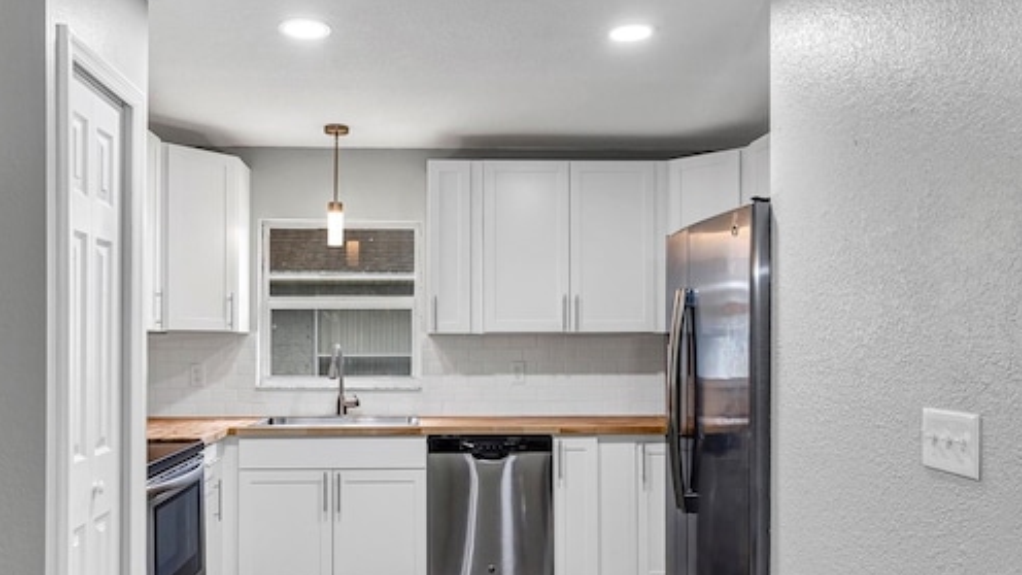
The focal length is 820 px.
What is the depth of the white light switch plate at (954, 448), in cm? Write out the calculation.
Opposite edges: (952, 410), (952, 475)
Physical span: about 12.4 cm
Span in pixels = 475 - 410 = 65 px
Depth = focal length * physical span / span in pixels = 820 * 12.4 / 65 = 156.4 cm
